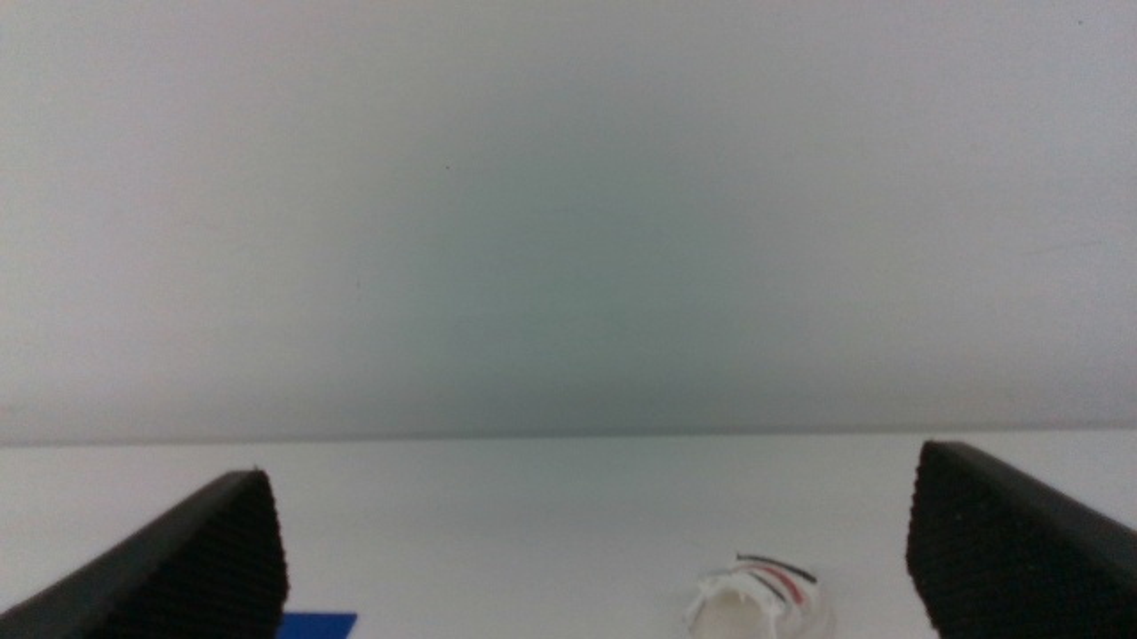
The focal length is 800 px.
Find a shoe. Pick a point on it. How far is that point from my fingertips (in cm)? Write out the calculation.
Where the fingertips would meet: pixel (613, 531), depth ≈ 11.9 cm
Shoe: pixel (759, 602), depth ≈ 37.1 cm
Ahead = object depth − fingertip depth = 37.1 − 11.9 = 25.2 cm
Right of the fingertips ≈ 8.1 cm
Down from the fingertips ≈ 9.9 cm
Total distance = √(ahead² + right² + down²) = √(25.2² + 8.1² + 9.9²) = 28.3 cm
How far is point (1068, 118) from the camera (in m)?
0.585
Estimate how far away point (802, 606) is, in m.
0.371
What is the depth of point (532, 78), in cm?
59.5
